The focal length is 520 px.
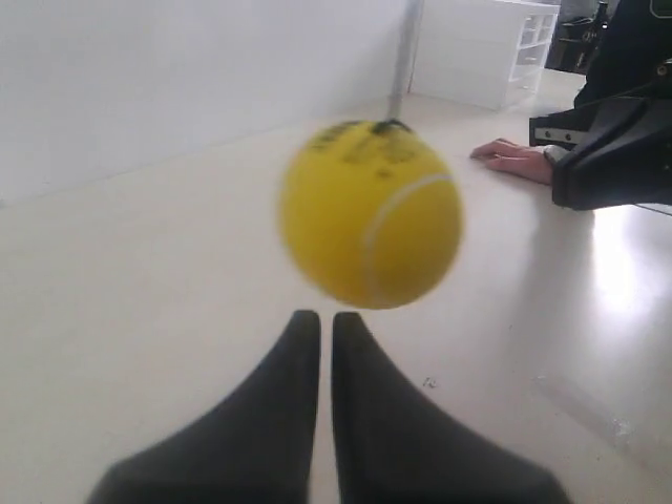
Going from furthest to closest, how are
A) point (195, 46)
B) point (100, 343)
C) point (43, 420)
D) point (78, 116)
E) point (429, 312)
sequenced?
point (195, 46), point (78, 116), point (429, 312), point (100, 343), point (43, 420)

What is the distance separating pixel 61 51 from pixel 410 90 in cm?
93.5

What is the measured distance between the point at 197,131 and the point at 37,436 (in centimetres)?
53.5

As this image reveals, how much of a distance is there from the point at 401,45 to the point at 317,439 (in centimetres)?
106.2

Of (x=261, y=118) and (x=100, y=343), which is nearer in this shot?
(x=100, y=343)

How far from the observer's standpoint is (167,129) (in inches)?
28.67

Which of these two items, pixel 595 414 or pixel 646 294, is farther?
pixel 646 294

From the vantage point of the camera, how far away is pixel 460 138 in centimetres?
99.2

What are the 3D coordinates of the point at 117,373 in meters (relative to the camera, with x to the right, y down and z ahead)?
(-0.154, 0.103, 0.370)

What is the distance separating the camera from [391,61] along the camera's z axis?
1200 mm

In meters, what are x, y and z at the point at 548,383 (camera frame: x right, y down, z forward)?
(0.164, 0.119, 0.399)

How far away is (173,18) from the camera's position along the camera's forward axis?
67.2 cm

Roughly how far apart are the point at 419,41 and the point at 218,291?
102.5cm

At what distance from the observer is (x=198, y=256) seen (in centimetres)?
52.0

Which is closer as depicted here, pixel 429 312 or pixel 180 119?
pixel 429 312

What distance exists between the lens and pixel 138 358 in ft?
1.261

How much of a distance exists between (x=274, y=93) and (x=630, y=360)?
0.673 meters

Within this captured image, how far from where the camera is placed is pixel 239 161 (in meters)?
0.775

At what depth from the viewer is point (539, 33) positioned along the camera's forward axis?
1363 millimetres

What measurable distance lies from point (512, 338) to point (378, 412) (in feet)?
1.331

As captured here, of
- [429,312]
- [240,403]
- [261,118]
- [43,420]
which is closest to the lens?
[240,403]

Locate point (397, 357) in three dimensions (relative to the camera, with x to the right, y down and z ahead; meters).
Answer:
(0.050, 0.102, 0.409)

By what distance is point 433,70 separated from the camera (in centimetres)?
130.5
